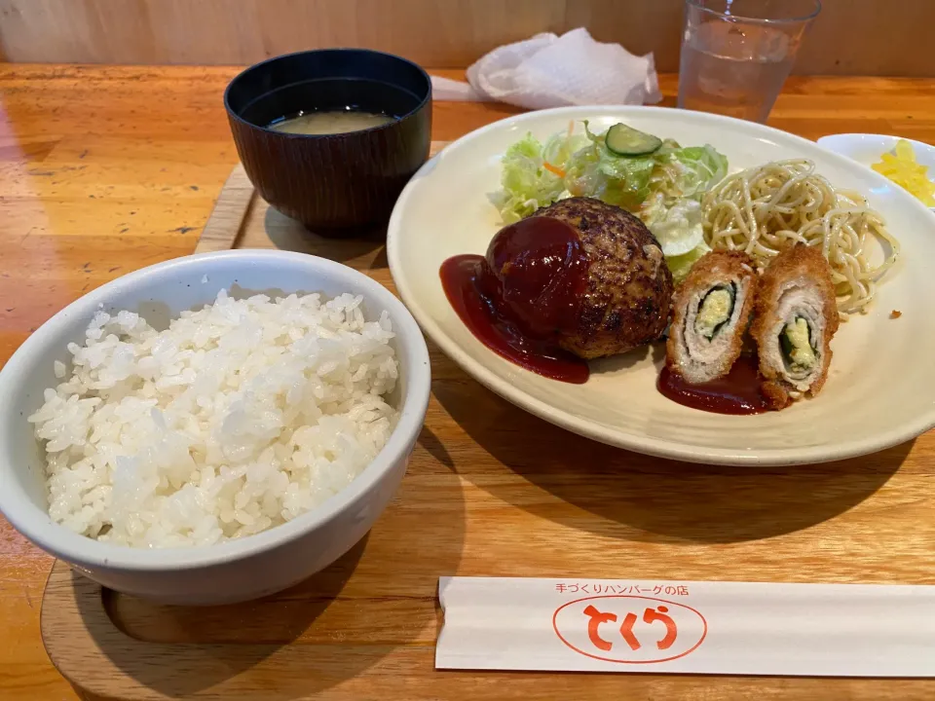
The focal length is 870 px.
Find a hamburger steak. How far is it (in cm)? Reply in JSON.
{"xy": [614, 279], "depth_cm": 38.8}
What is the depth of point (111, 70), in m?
0.68
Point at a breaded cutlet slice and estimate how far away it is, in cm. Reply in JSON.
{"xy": [795, 325], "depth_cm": 40.6}
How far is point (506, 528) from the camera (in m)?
0.34
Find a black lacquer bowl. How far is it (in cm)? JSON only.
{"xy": [331, 160], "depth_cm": 42.3}
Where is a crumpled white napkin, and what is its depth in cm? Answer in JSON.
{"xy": [556, 73], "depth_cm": 61.6}
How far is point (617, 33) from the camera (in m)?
0.67
